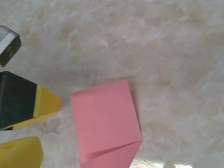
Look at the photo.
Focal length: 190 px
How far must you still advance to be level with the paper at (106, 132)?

Roughly 6.3in ahead of the tips.

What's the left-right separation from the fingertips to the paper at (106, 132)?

1.7in to the left to line up with the paper at (106, 132).

